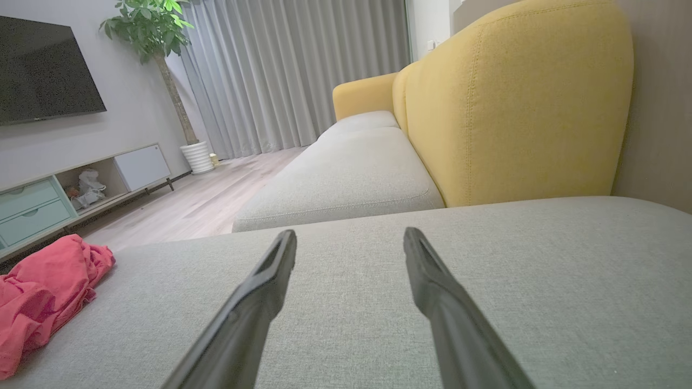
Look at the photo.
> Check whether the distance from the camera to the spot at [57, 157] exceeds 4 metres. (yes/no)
no
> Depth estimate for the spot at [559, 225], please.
Somewhere near 0.34 metres.
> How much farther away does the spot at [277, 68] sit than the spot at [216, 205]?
1.46 metres behind.
